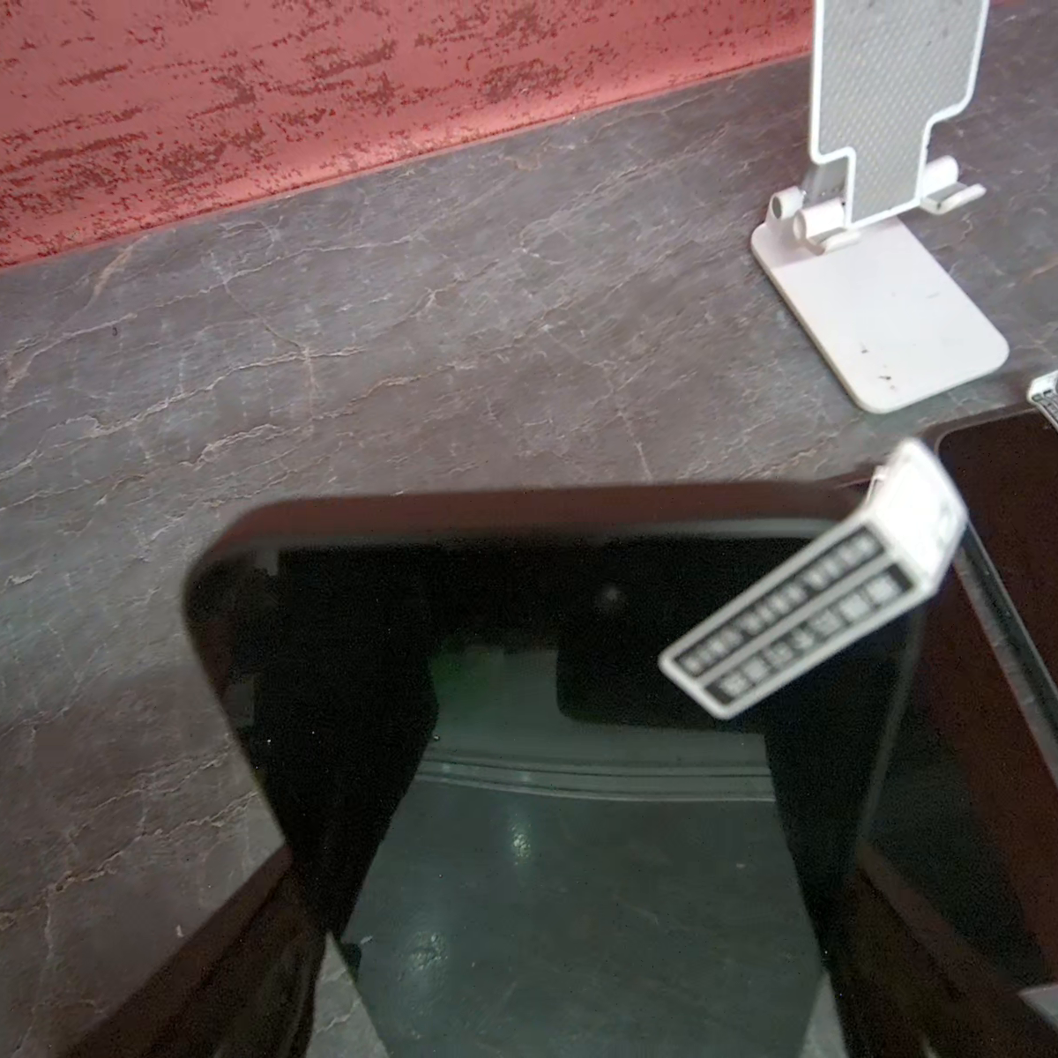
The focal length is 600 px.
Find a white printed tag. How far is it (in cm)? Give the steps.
Position in the image: (800, 622)
Edge pixels: (702, 708), (955, 486)
Size in the image = √((955 - 702)² + (708 - 486)²) = 337 px
Actual size ≈ 2.9 cm
Depth = focal length × actual size / size in the image = 600 × 2.9 / 337 = 5.2 cm
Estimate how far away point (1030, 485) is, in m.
0.218
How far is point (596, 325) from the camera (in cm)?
28.5
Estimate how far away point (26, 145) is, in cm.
33.8
